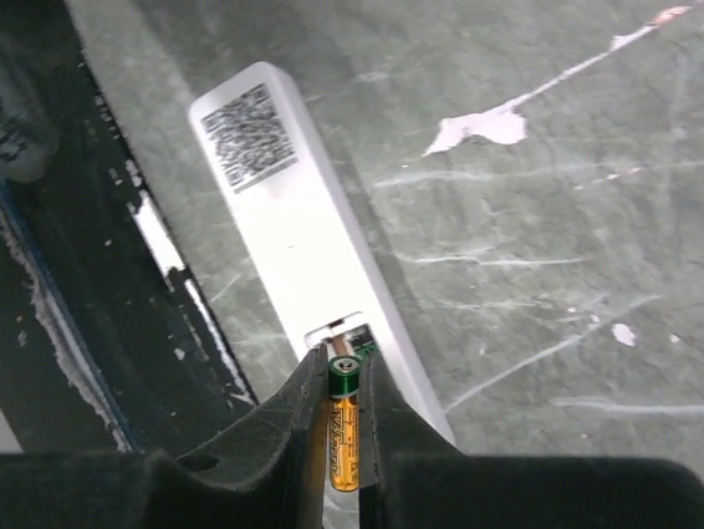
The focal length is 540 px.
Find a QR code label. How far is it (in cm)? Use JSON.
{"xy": [241, 125], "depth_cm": 17.8}
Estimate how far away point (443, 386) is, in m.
0.196
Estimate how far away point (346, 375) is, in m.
0.124
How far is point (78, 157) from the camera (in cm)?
21.8
